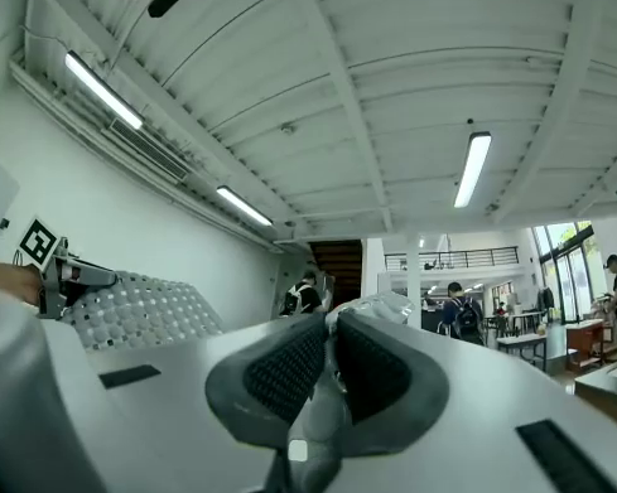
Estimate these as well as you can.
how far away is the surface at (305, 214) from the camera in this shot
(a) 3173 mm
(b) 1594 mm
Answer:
(a) 3173 mm
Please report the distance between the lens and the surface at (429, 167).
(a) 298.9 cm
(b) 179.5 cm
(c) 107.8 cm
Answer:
(b) 179.5 cm
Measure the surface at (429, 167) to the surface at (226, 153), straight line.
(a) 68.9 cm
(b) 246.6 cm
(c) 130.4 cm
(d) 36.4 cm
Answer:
(b) 246.6 cm
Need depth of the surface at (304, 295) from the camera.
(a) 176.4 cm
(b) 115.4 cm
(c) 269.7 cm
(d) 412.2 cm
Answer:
(c) 269.7 cm
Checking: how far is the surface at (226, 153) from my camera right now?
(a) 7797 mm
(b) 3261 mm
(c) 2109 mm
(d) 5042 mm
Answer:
(c) 2109 mm
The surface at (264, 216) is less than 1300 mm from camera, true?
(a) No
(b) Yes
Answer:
(a) No
